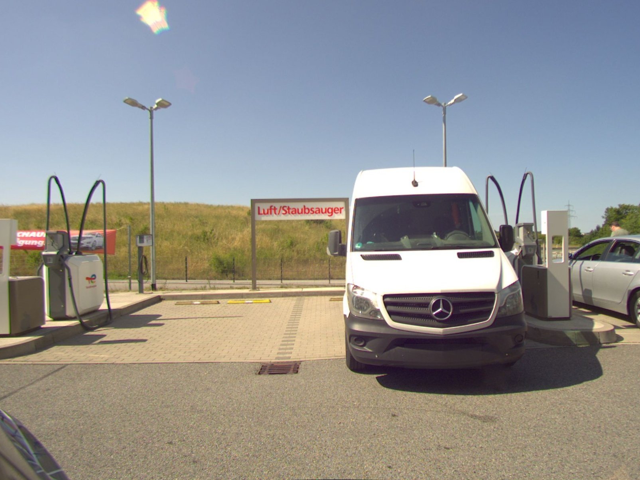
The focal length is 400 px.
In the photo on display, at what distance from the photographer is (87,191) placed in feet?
24.4

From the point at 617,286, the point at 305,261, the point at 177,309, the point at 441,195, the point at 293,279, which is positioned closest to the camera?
the point at 441,195

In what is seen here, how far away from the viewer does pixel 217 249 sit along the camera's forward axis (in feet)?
112

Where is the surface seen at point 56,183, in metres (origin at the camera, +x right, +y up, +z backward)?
(-4.75, 1.00, -7.43)

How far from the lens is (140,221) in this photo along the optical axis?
42.7 metres

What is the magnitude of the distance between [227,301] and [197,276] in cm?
2050

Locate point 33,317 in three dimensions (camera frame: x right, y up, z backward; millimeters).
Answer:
(-4307, -1128, -6221)

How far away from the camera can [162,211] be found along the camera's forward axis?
51458mm

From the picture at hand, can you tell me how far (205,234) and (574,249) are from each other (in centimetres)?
3301

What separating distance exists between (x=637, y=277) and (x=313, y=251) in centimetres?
3083

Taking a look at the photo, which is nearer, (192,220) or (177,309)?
(177,309)

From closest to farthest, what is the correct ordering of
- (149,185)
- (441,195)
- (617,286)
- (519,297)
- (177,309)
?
(519,297), (441,195), (617,286), (177,309), (149,185)

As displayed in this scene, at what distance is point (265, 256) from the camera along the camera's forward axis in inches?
1326

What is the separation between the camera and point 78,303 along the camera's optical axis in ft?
23.5

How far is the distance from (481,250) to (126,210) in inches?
2125

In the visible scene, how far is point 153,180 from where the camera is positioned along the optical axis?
1116 cm

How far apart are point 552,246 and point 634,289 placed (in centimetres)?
167

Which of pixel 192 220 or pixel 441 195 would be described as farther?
pixel 192 220

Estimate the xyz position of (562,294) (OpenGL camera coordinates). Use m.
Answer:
(3.61, -0.79, -5.79)

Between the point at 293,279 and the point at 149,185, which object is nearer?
the point at 149,185

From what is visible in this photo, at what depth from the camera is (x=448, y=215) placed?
5.97m

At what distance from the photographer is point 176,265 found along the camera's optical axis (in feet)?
103

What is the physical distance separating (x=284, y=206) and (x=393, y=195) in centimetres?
564
